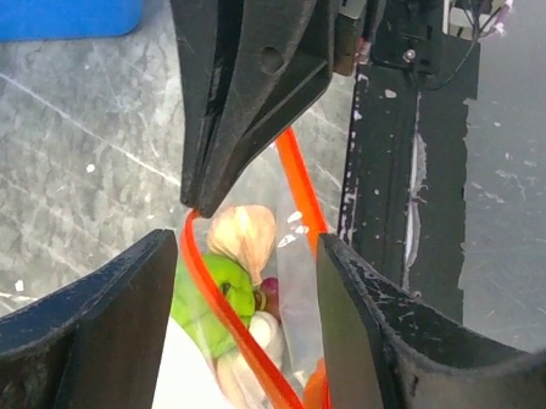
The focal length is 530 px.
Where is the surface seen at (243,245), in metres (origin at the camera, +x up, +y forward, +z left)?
(-0.027, 0.356, 0.020)

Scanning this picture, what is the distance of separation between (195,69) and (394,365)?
0.14 metres

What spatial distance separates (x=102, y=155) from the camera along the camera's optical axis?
460mm

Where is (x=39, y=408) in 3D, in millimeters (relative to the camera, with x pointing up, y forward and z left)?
(-24, 63, 28)

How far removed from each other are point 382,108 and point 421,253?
142 millimetres

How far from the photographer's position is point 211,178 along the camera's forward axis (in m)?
0.20

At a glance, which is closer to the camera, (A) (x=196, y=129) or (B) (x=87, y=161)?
(A) (x=196, y=129)

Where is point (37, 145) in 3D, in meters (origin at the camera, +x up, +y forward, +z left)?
(0.052, 0.454, 0.207)

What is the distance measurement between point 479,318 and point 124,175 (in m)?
0.34

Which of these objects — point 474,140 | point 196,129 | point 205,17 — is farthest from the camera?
point 474,140

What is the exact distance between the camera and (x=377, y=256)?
47.0 centimetres

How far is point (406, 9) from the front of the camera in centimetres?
52.1

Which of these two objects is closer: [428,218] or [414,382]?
[414,382]

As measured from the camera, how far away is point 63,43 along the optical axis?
1.573ft

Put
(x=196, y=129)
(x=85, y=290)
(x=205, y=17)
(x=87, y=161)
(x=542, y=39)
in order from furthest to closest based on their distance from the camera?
1. (x=542, y=39)
2. (x=87, y=161)
3. (x=196, y=129)
4. (x=205, y=17)
5. (x=85, y=290)

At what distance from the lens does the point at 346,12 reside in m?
0.18

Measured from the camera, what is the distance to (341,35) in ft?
0.63

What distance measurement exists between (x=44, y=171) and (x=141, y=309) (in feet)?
1.26

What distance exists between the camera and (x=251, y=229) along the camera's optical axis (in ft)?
1.19

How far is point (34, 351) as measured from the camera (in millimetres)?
67

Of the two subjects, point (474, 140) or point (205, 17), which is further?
point (474, 140)

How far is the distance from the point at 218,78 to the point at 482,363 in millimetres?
137

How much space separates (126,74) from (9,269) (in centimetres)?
19.8
